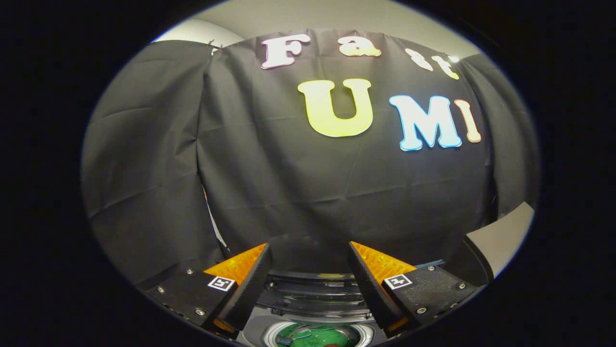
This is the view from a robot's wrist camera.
[INFO] estimated 3D distance, the surface at 340,219 to the booth wall seen at 289,193 (cm): 24.3
[INFO] the booth wall seen at 289,193 z distance from camera (cm): 61.1
[INFO] distance camera to the surface at 373,245 (cm): 64.6
[INFO] d(the surface at 373,245, the surface at 217,200) (cm): 72.0
